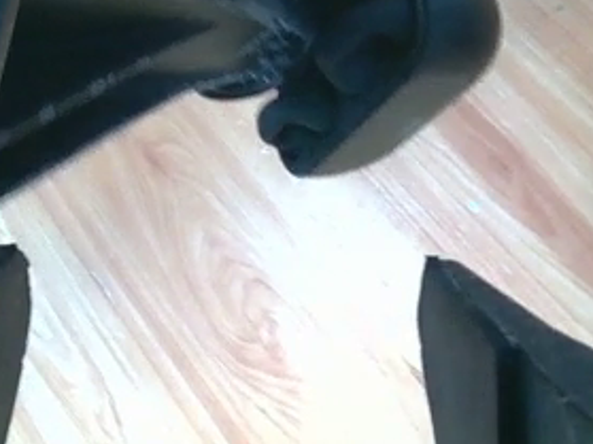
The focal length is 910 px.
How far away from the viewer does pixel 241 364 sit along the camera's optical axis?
13.05 inches

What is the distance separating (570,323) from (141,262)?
0.527ft

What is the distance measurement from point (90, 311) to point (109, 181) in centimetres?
5.3

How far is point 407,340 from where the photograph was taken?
0.30m

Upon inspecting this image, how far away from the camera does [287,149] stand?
0.20 m

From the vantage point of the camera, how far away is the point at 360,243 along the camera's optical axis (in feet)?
1.00

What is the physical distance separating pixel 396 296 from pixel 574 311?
0.06 m

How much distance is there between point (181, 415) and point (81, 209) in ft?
0.30

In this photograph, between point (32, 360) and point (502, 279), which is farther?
point (32, 360)

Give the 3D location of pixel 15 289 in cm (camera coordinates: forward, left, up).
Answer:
(14.1, 4.4, -1.0)

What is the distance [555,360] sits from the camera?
97 millimetres

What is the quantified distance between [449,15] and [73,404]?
0.27m

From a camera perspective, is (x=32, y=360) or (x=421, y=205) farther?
(x=32, y=360)

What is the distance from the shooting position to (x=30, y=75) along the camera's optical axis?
5.32 inches

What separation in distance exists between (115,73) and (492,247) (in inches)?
6.57

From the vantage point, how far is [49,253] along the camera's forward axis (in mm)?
373

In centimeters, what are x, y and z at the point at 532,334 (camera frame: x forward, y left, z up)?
(10.6, -2.7, -1.3)

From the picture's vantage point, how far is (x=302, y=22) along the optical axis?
0.17 meters

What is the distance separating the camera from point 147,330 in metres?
0.35

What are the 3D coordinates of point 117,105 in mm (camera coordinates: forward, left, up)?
(165, 33, 22)
